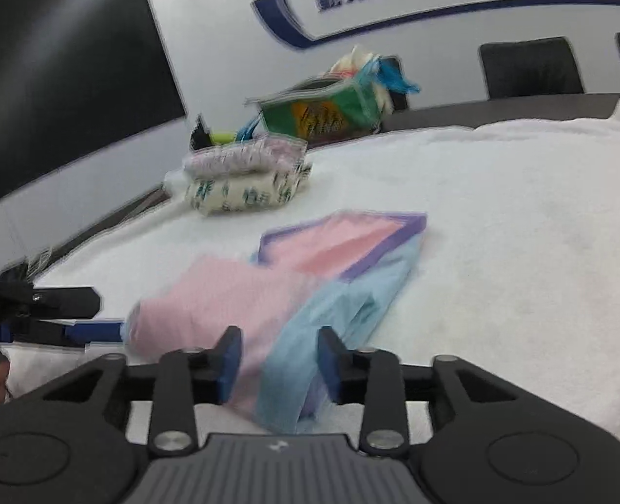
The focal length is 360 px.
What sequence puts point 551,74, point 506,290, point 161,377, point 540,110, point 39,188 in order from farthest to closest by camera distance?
point 39,188 > point 551,74 > point 540,110 > point 506,290 > point 161,377

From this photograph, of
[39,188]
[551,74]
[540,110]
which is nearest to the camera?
[540,110]

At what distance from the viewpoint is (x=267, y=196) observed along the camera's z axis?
469mm

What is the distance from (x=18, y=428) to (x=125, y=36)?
2.886 metres

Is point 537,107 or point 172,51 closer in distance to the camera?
point 537,107

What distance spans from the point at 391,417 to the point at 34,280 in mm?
673

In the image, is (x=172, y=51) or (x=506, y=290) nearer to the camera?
(x=506, y=290)

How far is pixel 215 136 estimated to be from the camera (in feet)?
3.400

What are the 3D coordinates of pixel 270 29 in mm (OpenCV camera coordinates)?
(-285, -1796, 2543)

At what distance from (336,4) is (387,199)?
2567 mm

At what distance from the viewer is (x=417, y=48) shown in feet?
7.235

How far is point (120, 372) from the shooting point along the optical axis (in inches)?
3.05

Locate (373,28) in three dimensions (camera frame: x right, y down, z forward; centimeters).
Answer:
(48.8, -160.9, 225.6)

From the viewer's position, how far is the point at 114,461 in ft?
0.145

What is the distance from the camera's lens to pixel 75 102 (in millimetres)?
1820

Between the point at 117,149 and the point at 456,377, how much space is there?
2.546 metres

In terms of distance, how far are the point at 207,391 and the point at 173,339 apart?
103 mm

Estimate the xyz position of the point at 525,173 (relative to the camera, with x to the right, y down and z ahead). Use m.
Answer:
(0.250, -0.088, 0.360)

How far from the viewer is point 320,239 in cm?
32.5

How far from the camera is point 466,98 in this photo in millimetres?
2239

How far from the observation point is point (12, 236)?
1521mm

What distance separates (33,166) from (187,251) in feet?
6.324

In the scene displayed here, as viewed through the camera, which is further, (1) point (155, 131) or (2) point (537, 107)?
(1) point (155, 131)
